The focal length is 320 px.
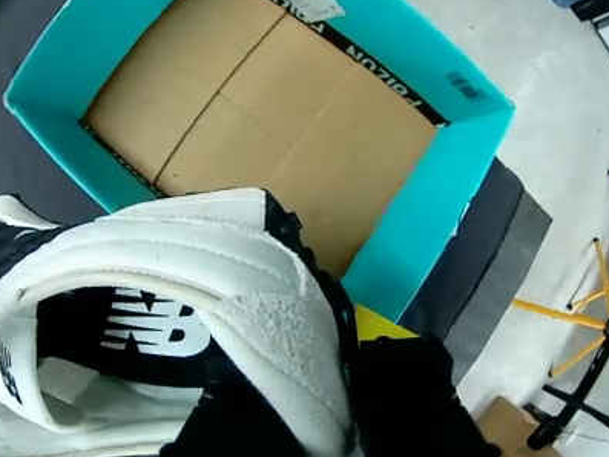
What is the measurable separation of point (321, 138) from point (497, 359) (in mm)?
1649

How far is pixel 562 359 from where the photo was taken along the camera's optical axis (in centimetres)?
151.5

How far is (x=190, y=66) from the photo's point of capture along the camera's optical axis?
0.34 meters

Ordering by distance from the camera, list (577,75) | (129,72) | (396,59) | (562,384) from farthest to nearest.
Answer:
(562,384)
(577,75)
(129,72)
(396,59)

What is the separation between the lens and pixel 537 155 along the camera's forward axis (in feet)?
4.26

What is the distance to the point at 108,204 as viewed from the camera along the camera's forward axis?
0.21 m

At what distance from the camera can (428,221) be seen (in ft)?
0.94

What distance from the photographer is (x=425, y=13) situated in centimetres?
114.0

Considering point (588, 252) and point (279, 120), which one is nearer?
point (279, 120)

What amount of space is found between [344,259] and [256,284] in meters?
0.32

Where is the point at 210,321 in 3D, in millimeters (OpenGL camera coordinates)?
(-22, -22, -70)

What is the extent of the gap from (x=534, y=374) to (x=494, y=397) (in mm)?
332

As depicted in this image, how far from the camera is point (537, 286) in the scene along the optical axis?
1.38m

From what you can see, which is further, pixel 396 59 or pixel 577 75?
pixel 577 75

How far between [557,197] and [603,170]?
0.60 m

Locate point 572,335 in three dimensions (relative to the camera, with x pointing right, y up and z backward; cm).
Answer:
(172.6, -78.7, -149.8)

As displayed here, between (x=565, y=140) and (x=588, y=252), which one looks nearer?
(x=565, y=140)

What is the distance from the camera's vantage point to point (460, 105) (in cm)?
29.9

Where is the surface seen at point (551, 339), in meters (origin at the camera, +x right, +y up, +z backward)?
(1.462, -0.742, -1.456)

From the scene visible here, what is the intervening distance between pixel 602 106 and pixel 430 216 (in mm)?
2283

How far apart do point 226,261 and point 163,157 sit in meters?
0.32

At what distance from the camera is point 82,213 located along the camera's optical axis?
13.60 inches

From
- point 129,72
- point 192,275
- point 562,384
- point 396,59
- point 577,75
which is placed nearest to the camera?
point 192,275
